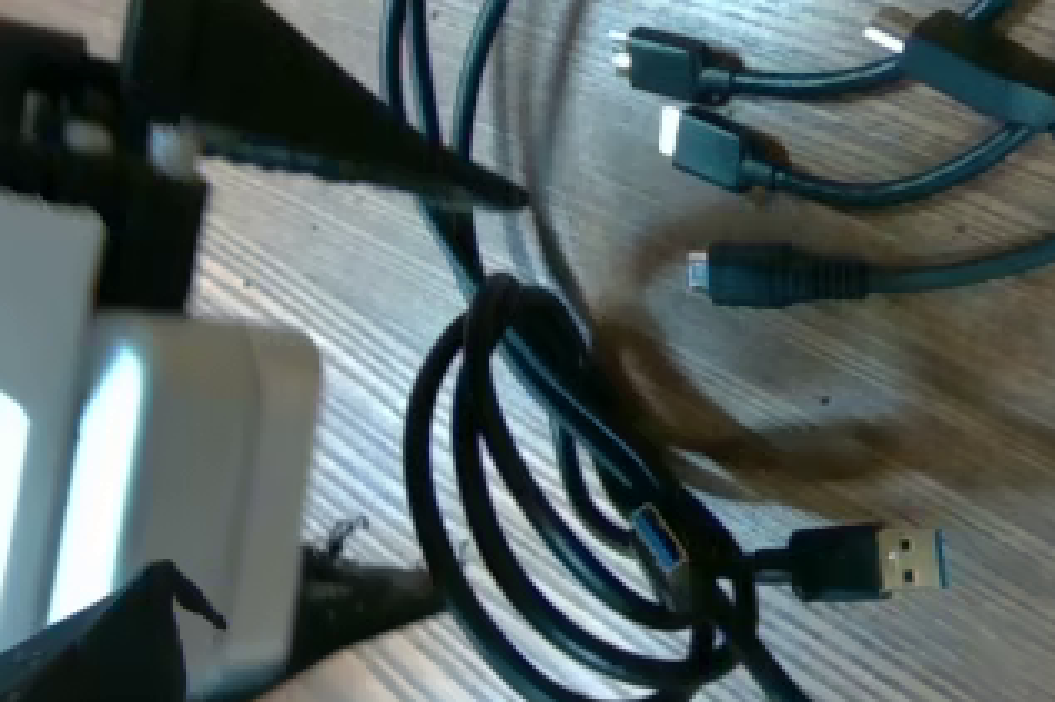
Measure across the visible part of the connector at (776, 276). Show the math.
True size ≈ 4.4 cm
Edges: (690, 276), (870, 276)
Apparent size = 870 − 690 = 180 px
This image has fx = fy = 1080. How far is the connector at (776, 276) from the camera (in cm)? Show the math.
Distance from the camera = focal length × true size / apparent size = 1080 × 4.4 / 180 = 26.4 cm
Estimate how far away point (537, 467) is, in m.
0.308
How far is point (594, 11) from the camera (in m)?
0.279
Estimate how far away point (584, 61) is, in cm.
28.3
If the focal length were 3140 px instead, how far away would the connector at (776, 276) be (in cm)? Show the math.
Distance from the camera = focal length × true size / apparent size = 3140 × 4.4 / 180 = 76.8 cm
